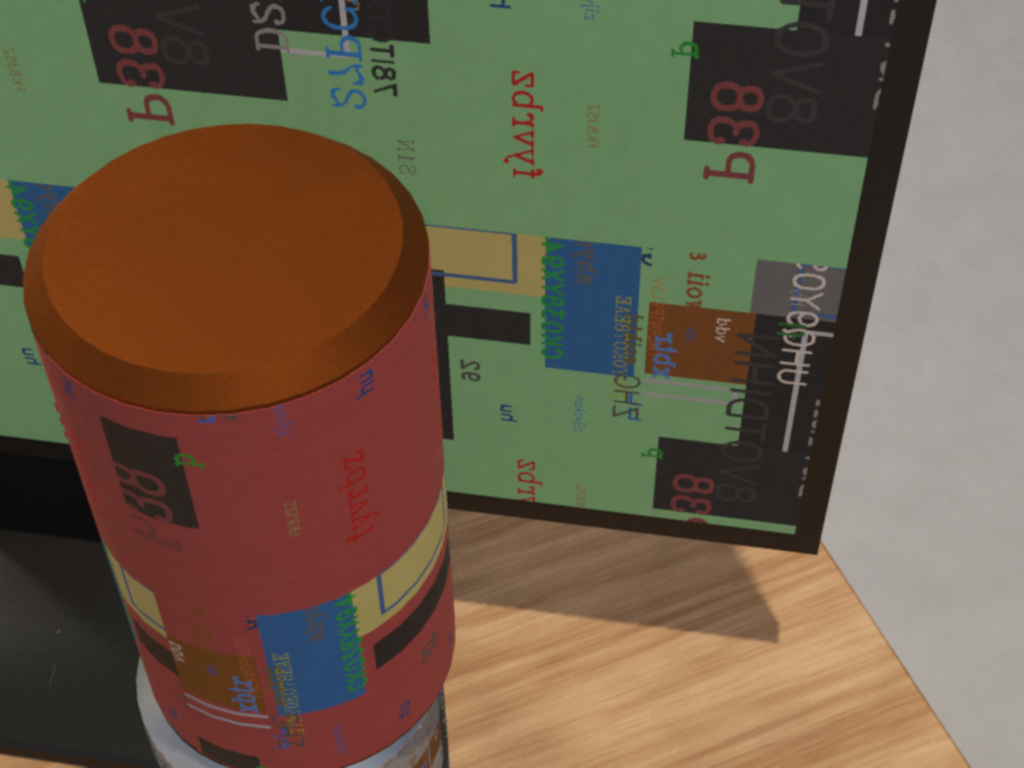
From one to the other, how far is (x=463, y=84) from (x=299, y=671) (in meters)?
0.189

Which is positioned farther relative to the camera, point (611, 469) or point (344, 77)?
point (611, 469)

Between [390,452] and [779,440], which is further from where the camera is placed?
[779,440]

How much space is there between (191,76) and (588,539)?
28.2 centimetres

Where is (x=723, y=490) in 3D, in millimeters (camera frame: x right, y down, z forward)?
(70, 35, 550)

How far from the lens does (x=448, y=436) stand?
55.3 cm

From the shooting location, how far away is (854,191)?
44.6 centimetres

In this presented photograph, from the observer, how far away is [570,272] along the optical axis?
486 mm

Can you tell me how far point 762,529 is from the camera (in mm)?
563

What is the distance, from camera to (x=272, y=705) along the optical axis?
31.5 centimetres

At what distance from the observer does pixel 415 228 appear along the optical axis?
0.274 m

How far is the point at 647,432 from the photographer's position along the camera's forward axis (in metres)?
0.535

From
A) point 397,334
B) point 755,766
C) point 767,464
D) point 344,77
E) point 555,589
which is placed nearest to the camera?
point 397,334

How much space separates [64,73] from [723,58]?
182mm

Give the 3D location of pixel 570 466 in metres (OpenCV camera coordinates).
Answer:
(0.019, 0.027, 0.554)

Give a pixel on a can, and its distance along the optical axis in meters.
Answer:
(258, 434), 0.256 meters

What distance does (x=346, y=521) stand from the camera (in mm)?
281

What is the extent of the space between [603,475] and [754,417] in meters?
0.060
